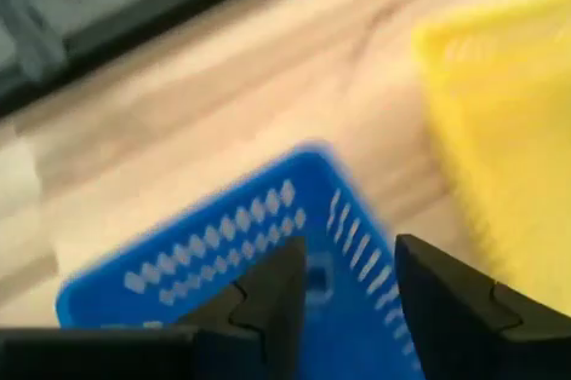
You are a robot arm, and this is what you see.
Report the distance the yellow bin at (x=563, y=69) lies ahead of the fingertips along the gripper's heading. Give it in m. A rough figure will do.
I'd say 0.11 m.

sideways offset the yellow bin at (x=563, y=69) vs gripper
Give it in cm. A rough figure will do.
For the yellow bin at (x=563, y=69): 12 cm to the right.

